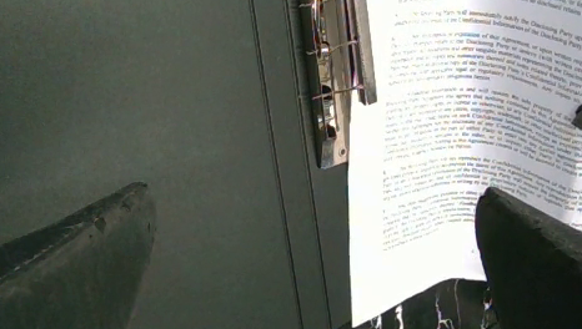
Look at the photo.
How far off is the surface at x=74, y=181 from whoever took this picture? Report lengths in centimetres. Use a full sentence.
Looking through the camera, the surface at x=74, y=181 is about 23.0 centimetres away.
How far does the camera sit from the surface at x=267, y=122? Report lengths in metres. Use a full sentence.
Along the camera's viewing axis, the surface at x=267, y=122 is 0.276 metres out.
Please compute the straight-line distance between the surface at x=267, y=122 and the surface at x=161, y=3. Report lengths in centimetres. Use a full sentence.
The distance of the surface at x=267, y=122 from the surface at x=161, y=3 is about 7.9 centimetres.
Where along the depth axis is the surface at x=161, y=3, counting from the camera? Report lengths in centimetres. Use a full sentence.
The estimated depth of the surface at x=161, y=3 from the camera is 23.2 centimetres.
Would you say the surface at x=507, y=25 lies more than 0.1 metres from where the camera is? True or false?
True
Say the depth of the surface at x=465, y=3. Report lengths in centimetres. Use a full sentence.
Looking through the camera, the surface at x=465, y=3 is about 28.5 centimetres away.
